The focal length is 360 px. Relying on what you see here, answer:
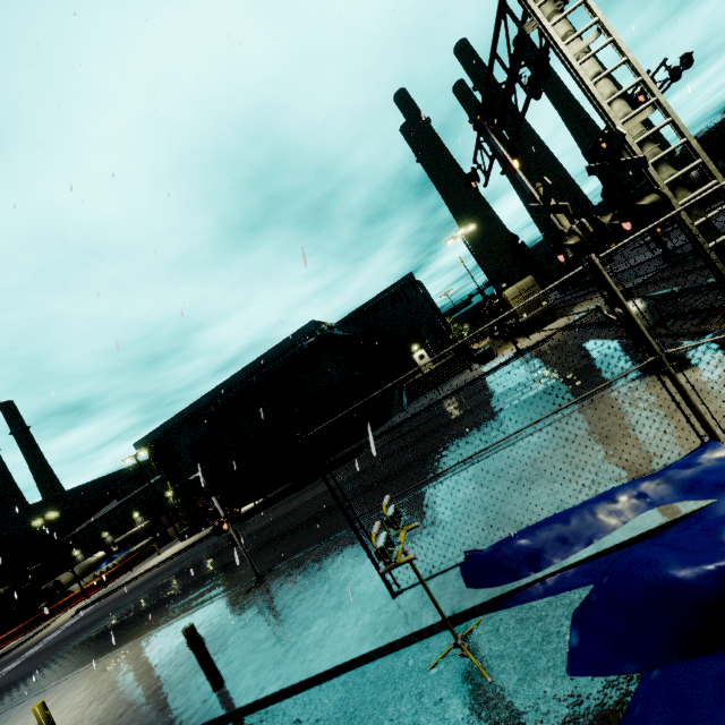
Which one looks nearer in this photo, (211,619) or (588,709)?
(588,709)

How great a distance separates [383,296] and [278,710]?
57.1 metres

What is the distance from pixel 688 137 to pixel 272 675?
38.9 feet

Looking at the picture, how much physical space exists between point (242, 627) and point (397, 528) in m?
6.34

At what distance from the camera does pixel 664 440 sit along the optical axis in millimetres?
5738

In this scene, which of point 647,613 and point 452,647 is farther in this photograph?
point 452,647

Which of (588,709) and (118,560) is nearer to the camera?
(588,709)

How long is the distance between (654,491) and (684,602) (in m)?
1.99

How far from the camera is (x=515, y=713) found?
3.38 m

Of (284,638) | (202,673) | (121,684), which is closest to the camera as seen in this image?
(284,638)

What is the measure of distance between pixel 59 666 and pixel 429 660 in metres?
22.1

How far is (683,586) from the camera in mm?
3076

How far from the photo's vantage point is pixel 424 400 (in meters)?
29.6

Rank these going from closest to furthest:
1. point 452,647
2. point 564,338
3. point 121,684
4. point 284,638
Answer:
1. point 452,647
2. point 284,638
3. point 121,684
4. point 564,338

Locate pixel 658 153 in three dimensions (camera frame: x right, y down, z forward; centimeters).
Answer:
(574, -405, 702)

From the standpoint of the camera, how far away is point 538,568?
4.68 metres

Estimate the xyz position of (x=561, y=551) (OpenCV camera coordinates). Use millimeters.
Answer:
(2567, 2435, 4680)

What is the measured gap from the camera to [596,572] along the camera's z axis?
4.27 meters

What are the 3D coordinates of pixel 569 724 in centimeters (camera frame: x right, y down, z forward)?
(174, 305, 305)

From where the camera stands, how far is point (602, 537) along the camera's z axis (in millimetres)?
4574

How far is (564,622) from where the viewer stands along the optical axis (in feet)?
13.0

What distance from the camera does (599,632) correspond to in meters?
3.43

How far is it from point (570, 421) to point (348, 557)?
6.14m
